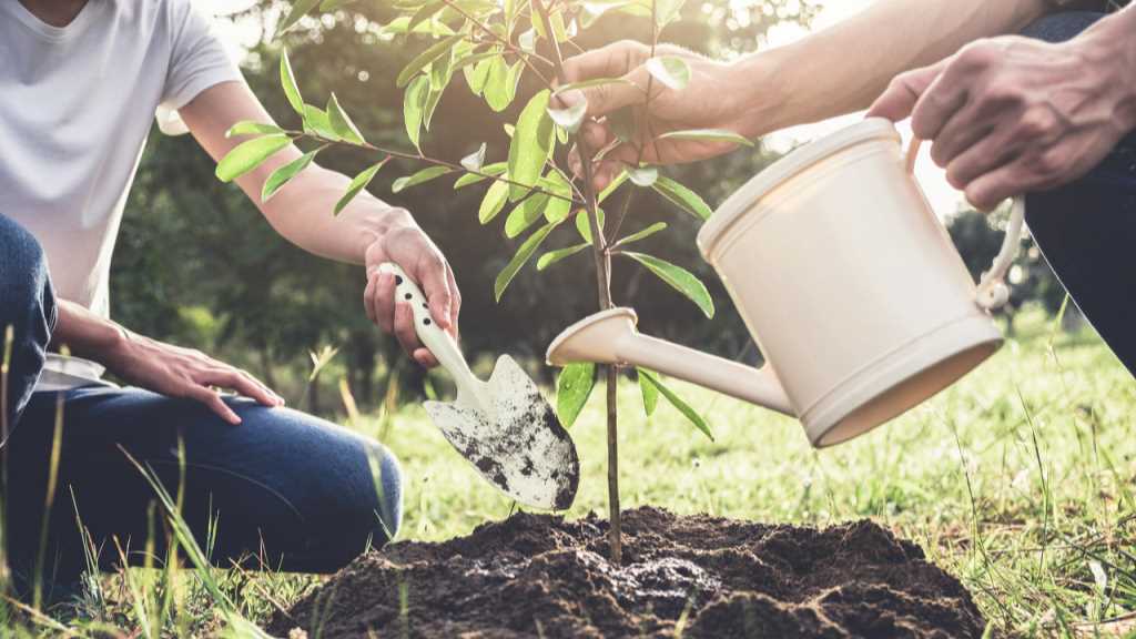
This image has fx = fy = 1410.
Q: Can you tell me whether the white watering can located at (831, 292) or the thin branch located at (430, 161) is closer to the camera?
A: white watering can
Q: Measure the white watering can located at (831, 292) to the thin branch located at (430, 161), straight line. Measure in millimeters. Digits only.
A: 476
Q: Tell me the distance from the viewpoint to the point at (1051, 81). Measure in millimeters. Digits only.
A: 1137
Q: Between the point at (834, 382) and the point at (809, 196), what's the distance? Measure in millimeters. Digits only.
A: 152
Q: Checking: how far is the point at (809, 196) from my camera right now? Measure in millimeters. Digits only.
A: 1139
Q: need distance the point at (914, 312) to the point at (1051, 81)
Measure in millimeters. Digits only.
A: 216
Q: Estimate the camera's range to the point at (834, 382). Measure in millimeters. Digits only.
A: 1149
